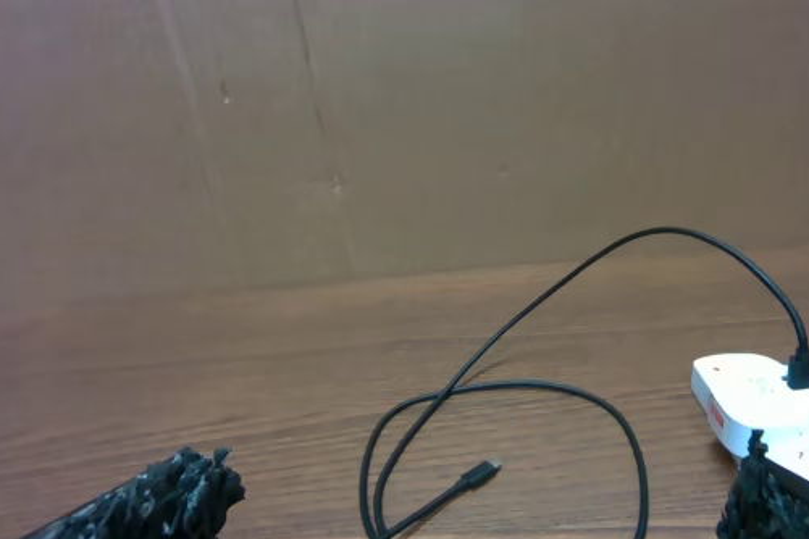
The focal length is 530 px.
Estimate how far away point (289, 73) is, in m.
0.550
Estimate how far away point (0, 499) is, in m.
0.363
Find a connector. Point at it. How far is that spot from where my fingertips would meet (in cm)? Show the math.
Where the fingertips would meet: at (478, 480), depth ~ 9.5 cm
Connector: at (801, 370), depth ~ 29.0 cm
Forward = object depth - fingertip depth = 29.0 - 9.5 = 19.5 cm
Right of the fingertips ~ 18.0 cm
Down from the fingertips ~ 1.1 cm
Straight-line distance = sqrt(forward**2 + right**2 + down**2) = sqrt(19.5**2 + 18.0**2 + 1.1**2) = 26.6 cm
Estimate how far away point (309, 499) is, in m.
0.335
